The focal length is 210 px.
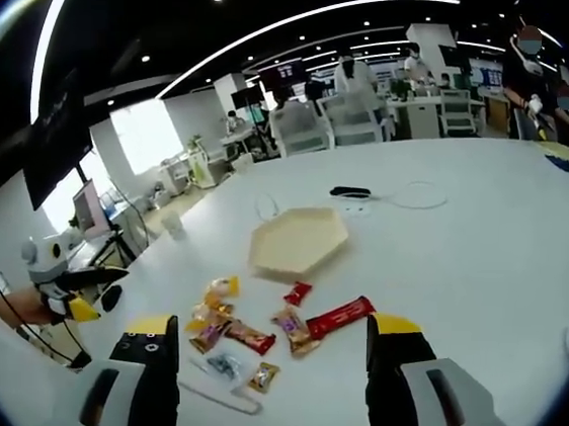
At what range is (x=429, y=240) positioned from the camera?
32.7 centimetres

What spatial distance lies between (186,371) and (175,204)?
4113 millimetres

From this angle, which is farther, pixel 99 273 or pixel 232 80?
pixel 232 80

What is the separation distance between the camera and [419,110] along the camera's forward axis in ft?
6.380

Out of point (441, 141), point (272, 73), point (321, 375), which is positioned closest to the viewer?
point (321, 375)

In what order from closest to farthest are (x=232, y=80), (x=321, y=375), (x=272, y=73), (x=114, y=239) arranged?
(x=321, y=375) < (x=114, y=239) < (x=272, y=73) < (x=232, y=80)

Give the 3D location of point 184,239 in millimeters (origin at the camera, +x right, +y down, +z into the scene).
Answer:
(-320, 84, 634)

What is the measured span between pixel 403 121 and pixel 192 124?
5.088m

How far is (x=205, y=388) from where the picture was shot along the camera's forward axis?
0.209 metres

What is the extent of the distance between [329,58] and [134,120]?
5560mm

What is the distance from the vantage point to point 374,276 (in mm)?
310

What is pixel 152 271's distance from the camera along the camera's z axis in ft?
1.705

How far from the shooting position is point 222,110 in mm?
5930

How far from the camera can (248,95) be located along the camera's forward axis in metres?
3.462

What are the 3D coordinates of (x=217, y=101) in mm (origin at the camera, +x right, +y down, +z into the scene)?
(-2043, -3484, 5784)

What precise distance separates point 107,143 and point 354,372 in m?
5.232

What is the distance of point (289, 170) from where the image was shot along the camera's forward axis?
0.893m

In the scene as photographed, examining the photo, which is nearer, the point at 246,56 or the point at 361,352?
the point at 361,352

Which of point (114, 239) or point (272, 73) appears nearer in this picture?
point (114, 239)

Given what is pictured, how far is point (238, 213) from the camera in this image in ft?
2.228

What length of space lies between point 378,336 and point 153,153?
17.763 feet

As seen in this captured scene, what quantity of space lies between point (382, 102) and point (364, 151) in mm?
1524

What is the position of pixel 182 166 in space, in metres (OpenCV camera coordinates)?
(-2.120, -0.992, 4.064)
